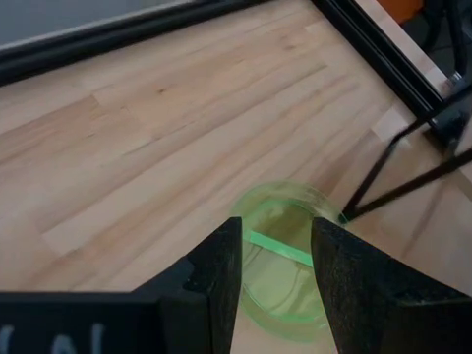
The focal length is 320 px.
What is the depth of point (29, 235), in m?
0.241
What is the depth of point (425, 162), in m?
0.489
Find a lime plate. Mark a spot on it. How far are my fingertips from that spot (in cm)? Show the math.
Where the fingertips would meet: pixel (282, 235), depth ≈ 11.0 cm
Lime plate: pixel (280, 270), depth ≈ 31.6 cm
Forward = object depth − fingertip depth = 31.6 − 11.0 = 20.6 cm
Right of the fingertips ≈ 1.7 cm
Down from the fingertips ≈ 7.1 cm
Distance = √(forward² + right² + down²) = √(20.6² + 1.7² + 7.1²) = 21.9 cm
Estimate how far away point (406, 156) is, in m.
0.475
